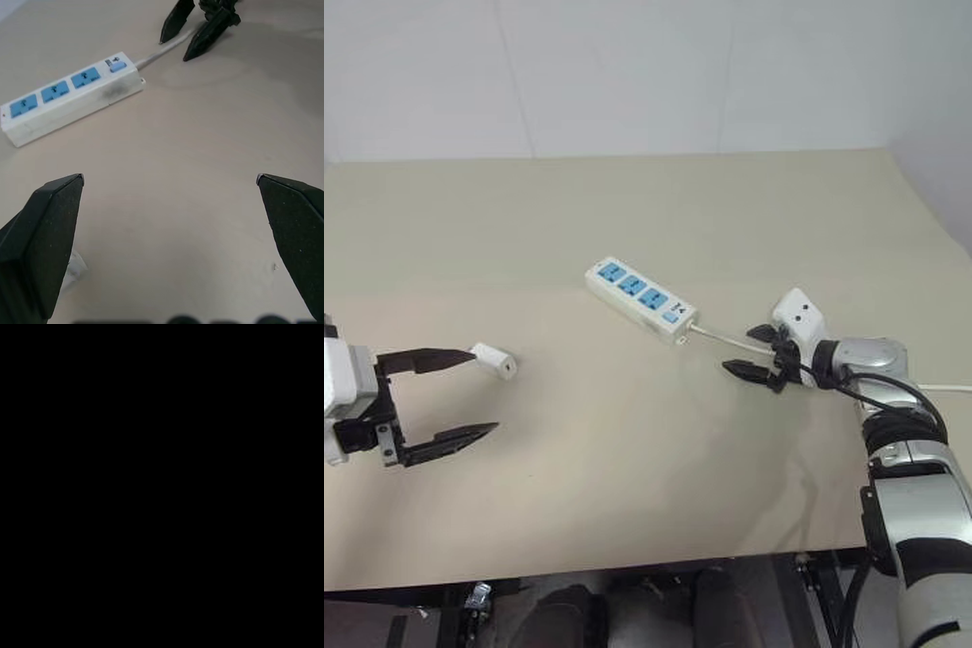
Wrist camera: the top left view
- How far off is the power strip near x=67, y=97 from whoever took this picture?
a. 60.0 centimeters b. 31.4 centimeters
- b.
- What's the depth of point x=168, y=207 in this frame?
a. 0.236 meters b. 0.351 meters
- a.
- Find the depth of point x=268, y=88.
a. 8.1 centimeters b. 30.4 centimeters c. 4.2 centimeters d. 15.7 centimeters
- b.
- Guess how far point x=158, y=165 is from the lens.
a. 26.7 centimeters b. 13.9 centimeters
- a.
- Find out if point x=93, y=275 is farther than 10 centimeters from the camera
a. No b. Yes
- b.
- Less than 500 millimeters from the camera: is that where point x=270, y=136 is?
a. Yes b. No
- a.
